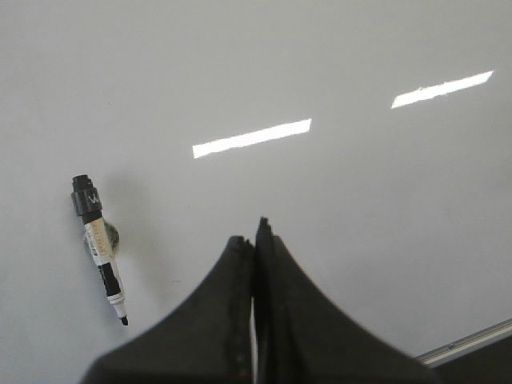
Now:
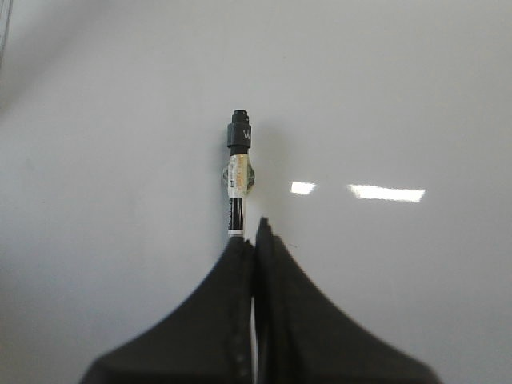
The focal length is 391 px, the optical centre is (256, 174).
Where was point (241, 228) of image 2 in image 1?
[118, 291]
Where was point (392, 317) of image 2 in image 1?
hidden
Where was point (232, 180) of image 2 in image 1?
[94, 248]
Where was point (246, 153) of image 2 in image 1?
[99, 216]
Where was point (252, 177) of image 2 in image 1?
[115, 235]
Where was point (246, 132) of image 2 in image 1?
[92, 197]
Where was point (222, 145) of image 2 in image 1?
[74, 211]
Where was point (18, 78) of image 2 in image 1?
out of view
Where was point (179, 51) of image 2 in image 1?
out of view
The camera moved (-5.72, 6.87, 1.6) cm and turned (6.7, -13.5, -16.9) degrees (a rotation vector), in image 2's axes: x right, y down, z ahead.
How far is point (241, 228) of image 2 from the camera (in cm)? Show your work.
Match in image 1: (118, 291)
Lens distortion: small
Without the rotation = (118, 291) rotated by (-6.7, 13.5, 16.9) degrees = (178, 302)
Disparity in y = 302 - 228 = 74 px
Pixels from centre = 302 - 174 = 128 px
Depth = (focal length * move down - pixels from centre * move ahead) / disparity = (391 * 6.87 - 128 * 1.6) / 74 = (2686.17 - 204.8) / 74 = 2481.37 / 74 = 33.5 cm
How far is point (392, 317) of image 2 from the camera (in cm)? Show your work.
Match in image 1: hidden, so can't triangulate
Estimated depth ~ 35.1 cm
